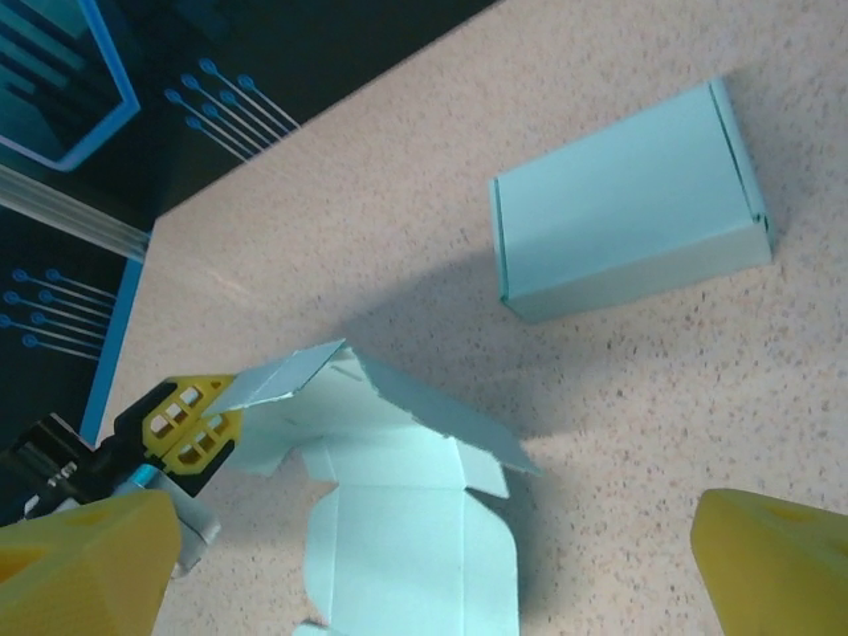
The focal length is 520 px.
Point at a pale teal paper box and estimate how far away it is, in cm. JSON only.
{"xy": [649, 206], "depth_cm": 29.6}
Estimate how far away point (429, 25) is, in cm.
53.8
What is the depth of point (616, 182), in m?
0.31
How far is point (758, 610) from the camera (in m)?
0.08
